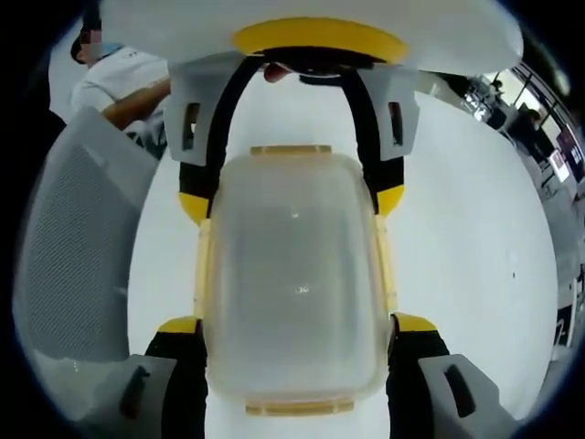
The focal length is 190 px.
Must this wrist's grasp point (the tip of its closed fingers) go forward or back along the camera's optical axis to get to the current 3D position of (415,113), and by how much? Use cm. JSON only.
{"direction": "back", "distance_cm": 5.7}

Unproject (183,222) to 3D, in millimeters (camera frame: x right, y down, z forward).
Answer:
(-130, -4, 196)

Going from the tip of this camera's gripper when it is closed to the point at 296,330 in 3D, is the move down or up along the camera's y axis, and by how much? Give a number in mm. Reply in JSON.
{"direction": "down", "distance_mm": 29}

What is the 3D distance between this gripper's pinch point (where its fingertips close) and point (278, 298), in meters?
0.04

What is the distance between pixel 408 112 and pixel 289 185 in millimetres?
134

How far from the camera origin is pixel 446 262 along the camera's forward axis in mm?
185

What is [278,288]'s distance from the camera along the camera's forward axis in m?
0.15

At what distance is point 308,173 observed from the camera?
0.633 ft

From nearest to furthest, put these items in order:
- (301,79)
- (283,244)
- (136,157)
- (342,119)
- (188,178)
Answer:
(188,178)
(283,244)
(136,157)
(342,119)
(301,79)

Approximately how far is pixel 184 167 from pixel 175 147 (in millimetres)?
13

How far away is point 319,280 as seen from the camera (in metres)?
0.16

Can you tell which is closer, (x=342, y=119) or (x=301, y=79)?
(x=342, y=119)

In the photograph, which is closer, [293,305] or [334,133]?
[293,305]

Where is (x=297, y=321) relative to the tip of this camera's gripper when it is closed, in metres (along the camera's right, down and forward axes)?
(-0.010, 0.022, 0.016)

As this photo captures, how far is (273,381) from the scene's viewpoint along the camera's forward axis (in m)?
0.12

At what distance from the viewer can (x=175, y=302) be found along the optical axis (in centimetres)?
16.2

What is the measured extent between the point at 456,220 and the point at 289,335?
0.26 metres

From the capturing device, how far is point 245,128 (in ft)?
0.84

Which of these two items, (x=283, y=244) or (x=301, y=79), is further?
(x=301, y=79)

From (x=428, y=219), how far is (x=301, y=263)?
0.17 m

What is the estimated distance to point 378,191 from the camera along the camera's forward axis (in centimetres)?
11.2

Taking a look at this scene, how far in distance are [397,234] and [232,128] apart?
0.27m

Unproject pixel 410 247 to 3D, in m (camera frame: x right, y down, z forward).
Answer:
(0.130, 0.024, 0.192)

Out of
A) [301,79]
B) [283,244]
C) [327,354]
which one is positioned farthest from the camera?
[301,79]

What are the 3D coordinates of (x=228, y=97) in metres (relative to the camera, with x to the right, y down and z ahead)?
(-0.029, -0.054, 0.065)

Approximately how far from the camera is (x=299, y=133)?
252mm

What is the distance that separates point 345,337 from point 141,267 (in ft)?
0.76
